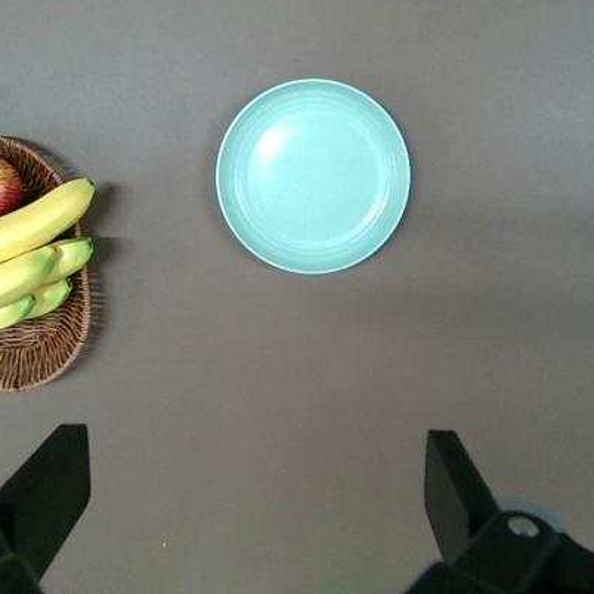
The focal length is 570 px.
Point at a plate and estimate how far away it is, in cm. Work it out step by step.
Location: (313, 166)
Edge pixels: (216, 175), (410, 175)
Apparent size = 410 − 216 = 194 px
Actual size ≈ 19.9 cm
Depth = focal length × actual size / apparent size = 570 × 19.9 / 194 = 58.5 cm
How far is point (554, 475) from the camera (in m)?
0.658
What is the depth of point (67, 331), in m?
0.629
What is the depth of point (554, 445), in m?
0.652
